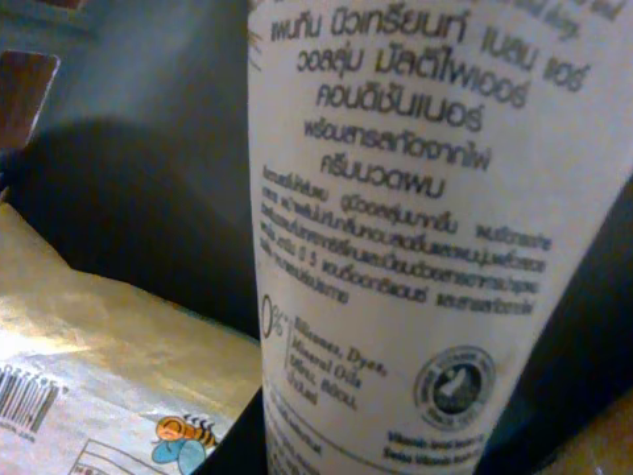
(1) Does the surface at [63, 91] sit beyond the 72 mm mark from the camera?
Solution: Yep.
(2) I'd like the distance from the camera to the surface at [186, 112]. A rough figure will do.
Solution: Approximately 100 mm.
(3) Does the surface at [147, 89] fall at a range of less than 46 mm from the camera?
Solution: Nope.
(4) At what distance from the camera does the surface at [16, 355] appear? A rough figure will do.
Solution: Approximately 91 mm.
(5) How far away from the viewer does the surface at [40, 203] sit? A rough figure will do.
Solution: Approximately 116 mm.
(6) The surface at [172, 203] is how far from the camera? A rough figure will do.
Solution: Approximately 109 mm.
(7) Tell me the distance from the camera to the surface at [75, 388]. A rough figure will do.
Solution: Approximately 92 mm.
